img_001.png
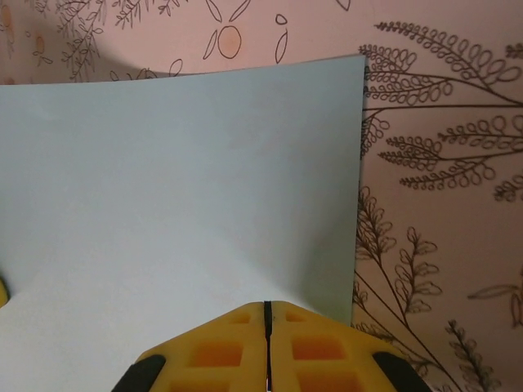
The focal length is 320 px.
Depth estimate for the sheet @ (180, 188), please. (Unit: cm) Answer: About 11.3 centimetres from the camera.
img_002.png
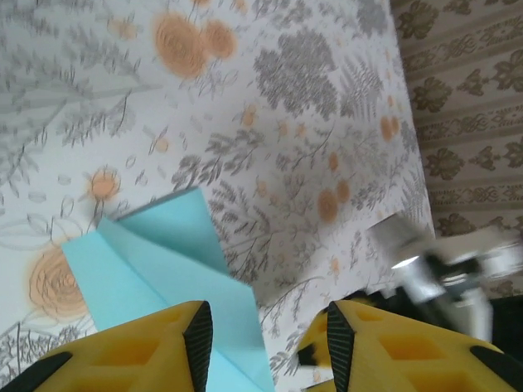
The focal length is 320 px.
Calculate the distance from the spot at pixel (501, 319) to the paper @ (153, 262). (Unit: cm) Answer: Best guess: 22.3 centimetres.
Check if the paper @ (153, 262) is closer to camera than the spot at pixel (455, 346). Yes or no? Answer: No.
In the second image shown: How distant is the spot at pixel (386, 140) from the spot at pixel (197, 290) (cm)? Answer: ~39.6 centimetres
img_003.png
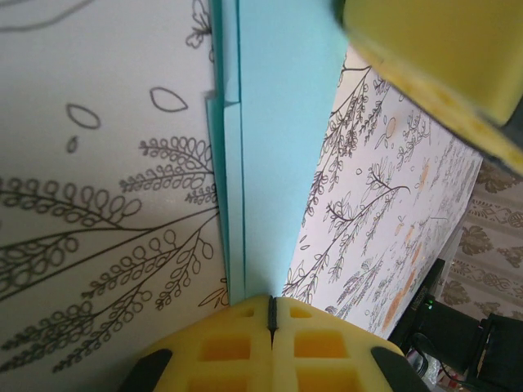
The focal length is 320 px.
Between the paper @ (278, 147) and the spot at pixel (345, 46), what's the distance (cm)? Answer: roughly 3.1 centimetres
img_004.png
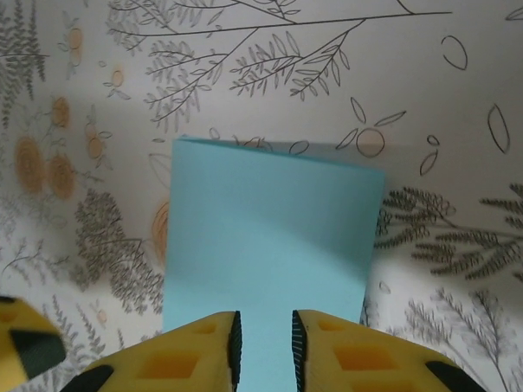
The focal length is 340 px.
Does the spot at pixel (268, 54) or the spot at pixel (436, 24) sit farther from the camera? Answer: The spot at pixel (268, 54), it's more distant.
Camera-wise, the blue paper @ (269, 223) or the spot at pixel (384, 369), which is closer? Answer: The closer one is the spot at pixel (384, 369).
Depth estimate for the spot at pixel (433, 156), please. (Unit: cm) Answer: Its depth is about 10.1 centimetres.
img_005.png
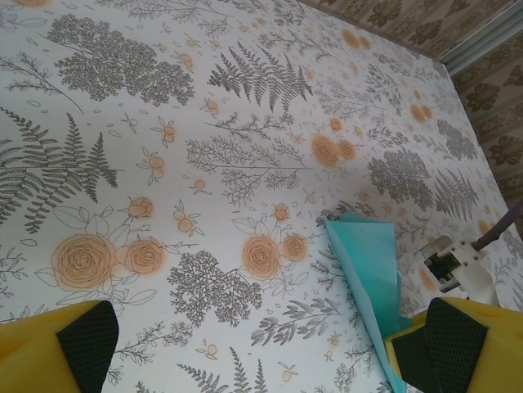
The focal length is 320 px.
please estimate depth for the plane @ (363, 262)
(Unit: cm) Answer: 32.8 centimetres.
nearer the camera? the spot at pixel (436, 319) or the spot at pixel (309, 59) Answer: The spot at pixel (436, 319) is nearer the lens.
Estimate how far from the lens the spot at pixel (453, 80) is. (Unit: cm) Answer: Maybe 79.9 centimetres.
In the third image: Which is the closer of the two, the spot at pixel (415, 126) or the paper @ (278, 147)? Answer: That would be the paper @ (278, 147).
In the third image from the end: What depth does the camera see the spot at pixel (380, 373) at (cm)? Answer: The depth is 5.5 centimetres.
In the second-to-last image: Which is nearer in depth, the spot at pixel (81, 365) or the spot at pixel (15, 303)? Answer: I'd say the spot at pixel (15, 303).
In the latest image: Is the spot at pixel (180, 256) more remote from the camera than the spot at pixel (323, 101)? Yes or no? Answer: No.
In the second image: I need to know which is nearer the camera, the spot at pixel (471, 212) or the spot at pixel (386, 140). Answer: the spot at pixel (386, 140)
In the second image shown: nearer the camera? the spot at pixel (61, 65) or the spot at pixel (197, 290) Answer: The spot at pixel (61, 65) is closest.
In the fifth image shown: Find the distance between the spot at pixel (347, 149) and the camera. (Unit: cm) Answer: Maybe 43.1 centimetres.
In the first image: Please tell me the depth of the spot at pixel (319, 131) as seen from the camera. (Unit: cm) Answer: Roughly 8.4 centimetres from the viewpoint.
